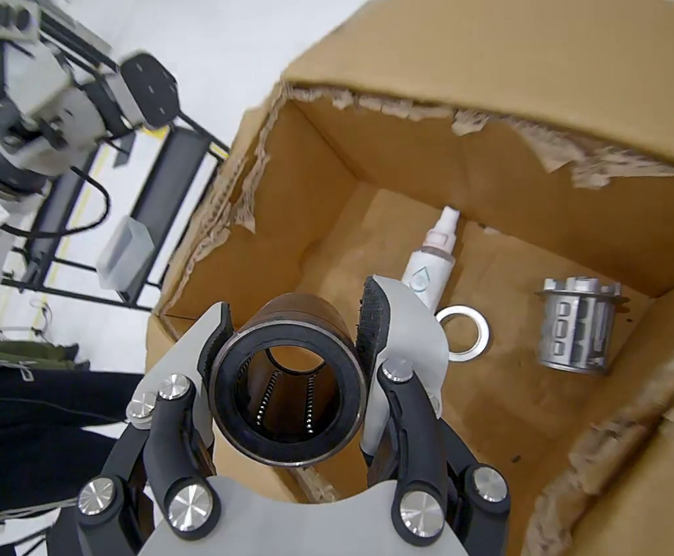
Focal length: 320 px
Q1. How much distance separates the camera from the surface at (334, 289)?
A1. 36.6 cm

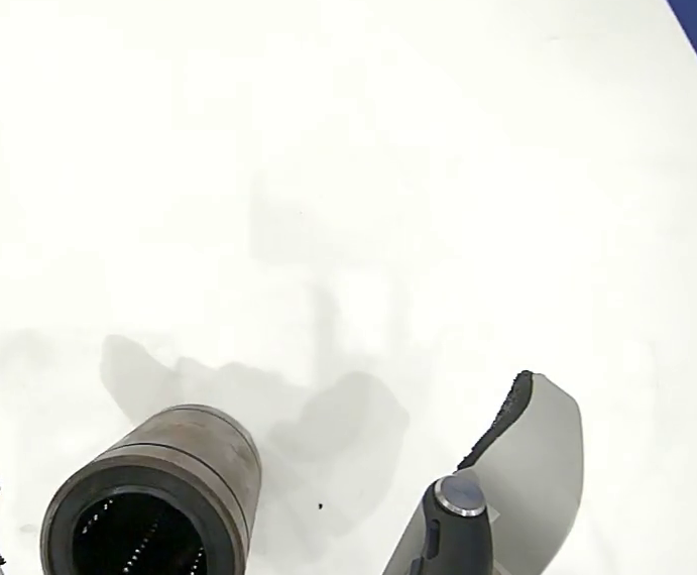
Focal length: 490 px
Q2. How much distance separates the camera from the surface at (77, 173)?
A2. 17.0 cm

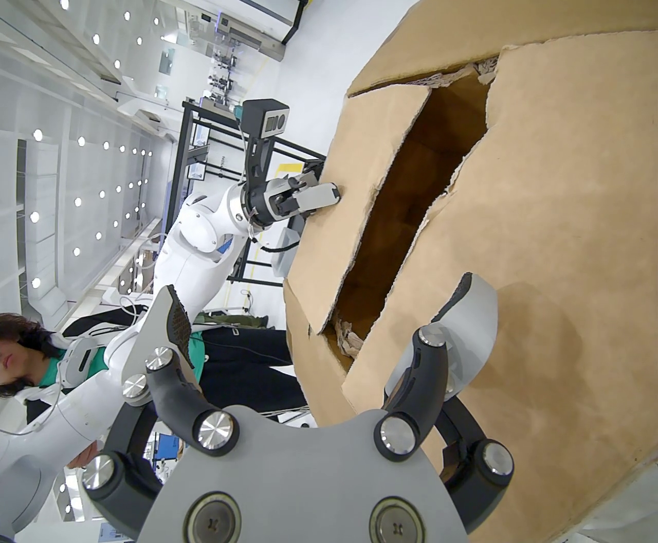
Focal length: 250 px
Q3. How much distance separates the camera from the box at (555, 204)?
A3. 9.1 cm

